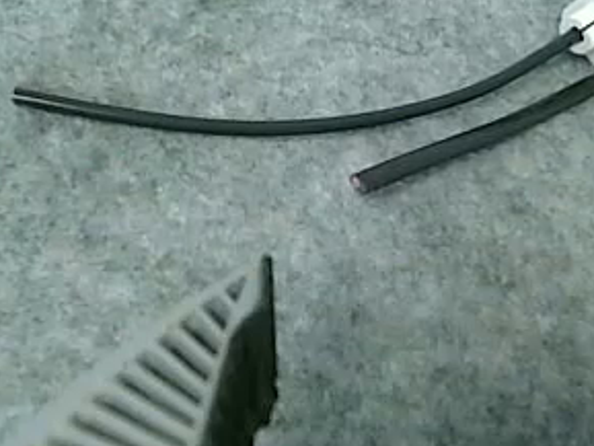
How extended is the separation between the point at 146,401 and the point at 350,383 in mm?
94

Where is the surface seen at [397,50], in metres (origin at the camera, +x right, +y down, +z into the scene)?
(0.024, -0.041, 0.218)

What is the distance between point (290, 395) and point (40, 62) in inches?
3.36

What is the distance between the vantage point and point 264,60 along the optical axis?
0.207 meters

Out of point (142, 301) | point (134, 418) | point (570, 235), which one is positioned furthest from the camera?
point (570, 235)

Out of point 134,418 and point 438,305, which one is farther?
point 438,305

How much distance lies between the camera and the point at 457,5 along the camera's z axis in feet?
0.746

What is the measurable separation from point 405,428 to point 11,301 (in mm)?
78

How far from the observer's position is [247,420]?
0.106m

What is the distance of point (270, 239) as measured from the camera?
192 mm

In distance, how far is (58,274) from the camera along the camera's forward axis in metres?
0.180

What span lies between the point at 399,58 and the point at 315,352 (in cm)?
7.4

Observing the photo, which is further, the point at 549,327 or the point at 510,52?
the point at 510,52

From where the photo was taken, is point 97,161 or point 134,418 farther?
point 97,161

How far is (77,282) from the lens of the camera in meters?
0.180

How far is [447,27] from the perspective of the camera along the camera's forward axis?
224 millimetres

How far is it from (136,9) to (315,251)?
6.7cm

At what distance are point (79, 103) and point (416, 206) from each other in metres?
0.074

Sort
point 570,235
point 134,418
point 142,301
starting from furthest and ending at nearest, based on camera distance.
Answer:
1. point 570,235
2. point 142,301
3. point 134,418

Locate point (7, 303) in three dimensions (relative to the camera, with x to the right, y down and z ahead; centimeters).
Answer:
(-5.2, 1.4, 17.6)

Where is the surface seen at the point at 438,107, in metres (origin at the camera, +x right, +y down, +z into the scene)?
(0.032, -0.026, 0.209)

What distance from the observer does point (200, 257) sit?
187mm

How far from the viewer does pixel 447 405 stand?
0.188 m
